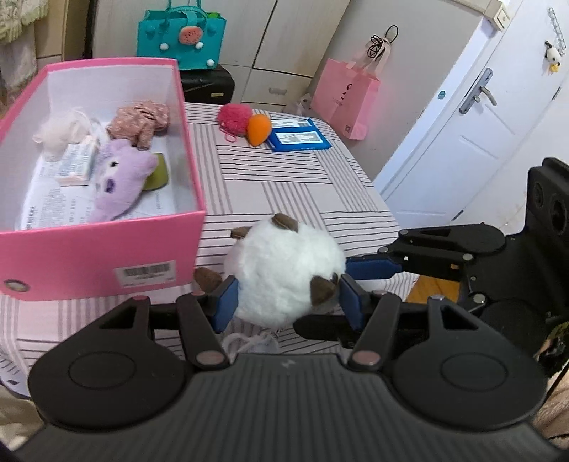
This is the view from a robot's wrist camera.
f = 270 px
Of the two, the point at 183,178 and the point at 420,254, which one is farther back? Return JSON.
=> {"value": "point at 183,178"}
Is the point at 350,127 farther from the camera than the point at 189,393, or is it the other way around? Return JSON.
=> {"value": "point at 350,127"}
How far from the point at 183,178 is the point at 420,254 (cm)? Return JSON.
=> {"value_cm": 20.3}
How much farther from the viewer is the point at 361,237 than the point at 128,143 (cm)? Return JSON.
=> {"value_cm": 12.9}
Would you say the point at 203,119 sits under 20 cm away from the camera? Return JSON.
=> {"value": false}
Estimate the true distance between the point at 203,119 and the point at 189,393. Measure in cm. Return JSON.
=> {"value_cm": 45.2}
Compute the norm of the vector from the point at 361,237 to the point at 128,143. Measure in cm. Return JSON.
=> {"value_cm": 33.3}
